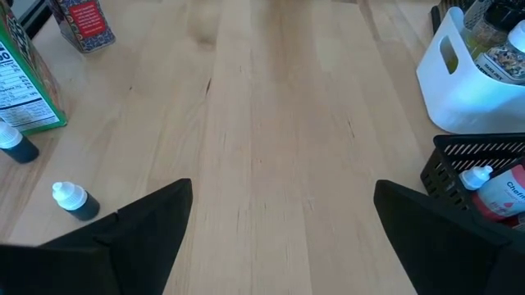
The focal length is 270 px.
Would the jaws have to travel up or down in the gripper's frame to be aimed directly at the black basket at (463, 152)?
down
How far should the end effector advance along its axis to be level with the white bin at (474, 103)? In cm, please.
17.1 cm
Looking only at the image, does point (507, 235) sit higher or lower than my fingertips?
lower
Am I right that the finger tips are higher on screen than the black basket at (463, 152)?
no
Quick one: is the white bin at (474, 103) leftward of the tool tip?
no
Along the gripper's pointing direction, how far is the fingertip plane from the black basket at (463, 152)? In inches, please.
5.5 in
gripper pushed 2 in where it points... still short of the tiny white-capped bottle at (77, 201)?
yes
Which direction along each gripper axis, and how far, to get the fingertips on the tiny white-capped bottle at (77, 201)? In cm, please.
left by 14.7 cm; down by 5.3 cm; forward by 7.4 cm
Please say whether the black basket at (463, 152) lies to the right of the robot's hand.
yes
